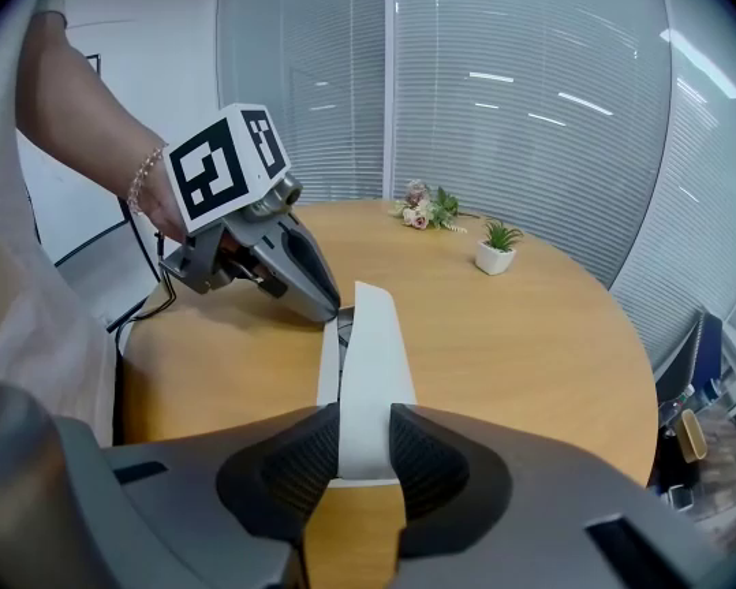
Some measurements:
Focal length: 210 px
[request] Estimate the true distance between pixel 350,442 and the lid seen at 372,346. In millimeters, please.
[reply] 65
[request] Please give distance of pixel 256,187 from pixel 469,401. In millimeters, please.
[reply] 230
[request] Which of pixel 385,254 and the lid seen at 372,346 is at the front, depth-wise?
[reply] lid seen at 372,346
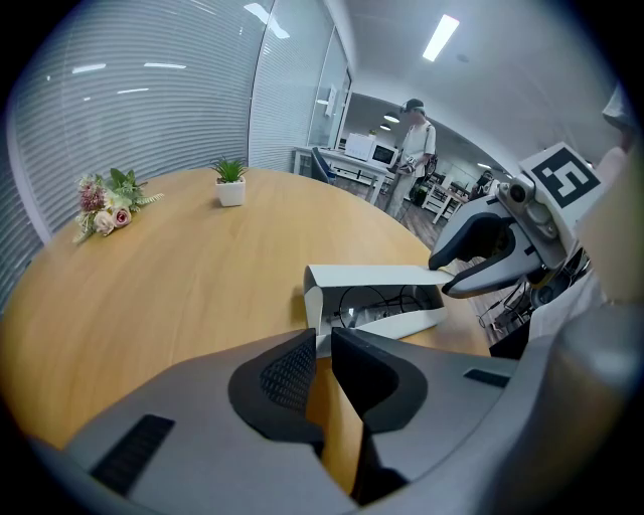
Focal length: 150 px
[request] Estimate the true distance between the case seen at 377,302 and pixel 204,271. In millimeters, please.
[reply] 200
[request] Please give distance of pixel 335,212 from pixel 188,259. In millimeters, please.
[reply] 279
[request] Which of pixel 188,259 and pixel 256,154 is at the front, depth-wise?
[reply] pixel 188,259
